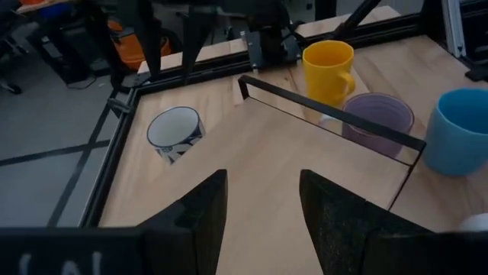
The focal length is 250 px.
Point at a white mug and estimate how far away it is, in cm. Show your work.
Position in the image: (175, 130)
Opposite edges: (154, 148), (196, 112)
Apparent size = sqrt((196 - 154)**2 + (148 - 112)**2) = 55 px
True size ~ 8.2 cm
Depth = focal length * true size / apparent size = 250 * 8.2 / 55 = 37.3 cm
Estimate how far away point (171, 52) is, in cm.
238.9
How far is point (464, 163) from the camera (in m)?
0.33
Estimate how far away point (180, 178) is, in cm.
26.0
